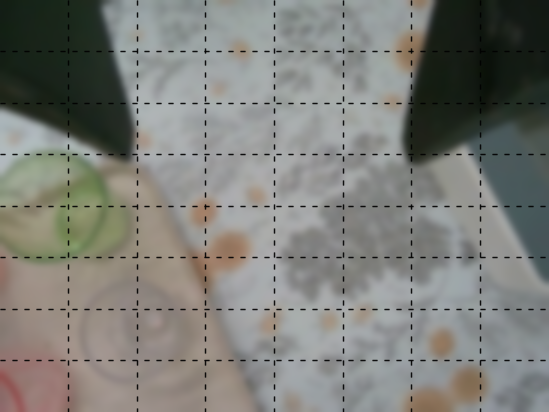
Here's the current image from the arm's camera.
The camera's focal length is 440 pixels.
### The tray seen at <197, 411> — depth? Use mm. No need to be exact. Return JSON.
{"answer_mm": 335}

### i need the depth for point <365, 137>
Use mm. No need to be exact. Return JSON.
{"answer_mm": 379}

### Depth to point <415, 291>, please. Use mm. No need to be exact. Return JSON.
{"answer_mm": 359}

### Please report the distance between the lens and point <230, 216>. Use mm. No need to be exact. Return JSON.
{"answer_mm": 364}

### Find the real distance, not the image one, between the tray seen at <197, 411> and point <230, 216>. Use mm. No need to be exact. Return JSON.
{"answer_mm": 154}

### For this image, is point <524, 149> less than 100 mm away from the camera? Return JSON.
{"answer": false}

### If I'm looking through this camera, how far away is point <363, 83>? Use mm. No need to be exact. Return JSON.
{"answer_mm": 387}

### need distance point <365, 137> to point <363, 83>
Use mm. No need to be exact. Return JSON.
{"answer_mm": 49}

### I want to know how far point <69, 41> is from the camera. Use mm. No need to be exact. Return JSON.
{"answer_mm": 100}

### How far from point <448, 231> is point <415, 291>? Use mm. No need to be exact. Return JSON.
{"answer_mm": 59}

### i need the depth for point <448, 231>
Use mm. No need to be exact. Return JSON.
{"answer_mm": 368}

